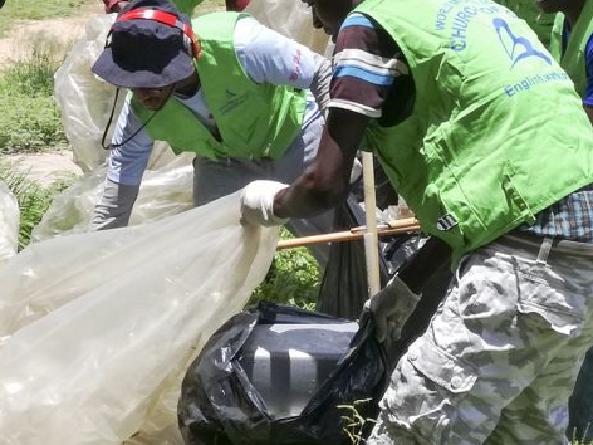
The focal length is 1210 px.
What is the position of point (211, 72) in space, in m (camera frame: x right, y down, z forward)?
(-0.25, -0.45, 3.59)

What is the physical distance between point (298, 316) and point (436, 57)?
80cm

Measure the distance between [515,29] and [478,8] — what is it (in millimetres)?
99

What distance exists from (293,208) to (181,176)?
2.13m

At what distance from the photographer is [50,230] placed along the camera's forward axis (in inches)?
179

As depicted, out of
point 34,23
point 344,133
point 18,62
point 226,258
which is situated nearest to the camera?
point 344,133

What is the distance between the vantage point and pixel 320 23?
272 cm

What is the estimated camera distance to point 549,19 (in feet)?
15.6

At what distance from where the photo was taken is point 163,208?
4.60m

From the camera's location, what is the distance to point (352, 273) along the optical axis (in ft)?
11.5

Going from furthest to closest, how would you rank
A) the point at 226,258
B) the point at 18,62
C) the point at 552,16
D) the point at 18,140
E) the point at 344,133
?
the point at 18,62, the point at 18,140, the point at 552,16, the point at 226,258, the point at 344,133

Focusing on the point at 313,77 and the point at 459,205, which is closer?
the point at 459,205

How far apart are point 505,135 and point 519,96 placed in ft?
0.27

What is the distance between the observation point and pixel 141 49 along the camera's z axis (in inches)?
131

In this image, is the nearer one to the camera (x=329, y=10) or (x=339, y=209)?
(x=329, y=10)

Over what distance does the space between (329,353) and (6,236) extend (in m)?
1.75

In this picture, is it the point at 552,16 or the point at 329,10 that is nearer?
the point at 329,10

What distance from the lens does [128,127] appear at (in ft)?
12.2

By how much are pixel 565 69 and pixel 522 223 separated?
42.5 inches

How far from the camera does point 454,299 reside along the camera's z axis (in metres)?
2.45

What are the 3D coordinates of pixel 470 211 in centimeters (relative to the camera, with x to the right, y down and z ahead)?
(34, -2, 241)

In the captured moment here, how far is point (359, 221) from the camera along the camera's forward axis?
3.82 meters

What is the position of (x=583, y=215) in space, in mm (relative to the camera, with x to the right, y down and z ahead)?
(564, -14, 2411)
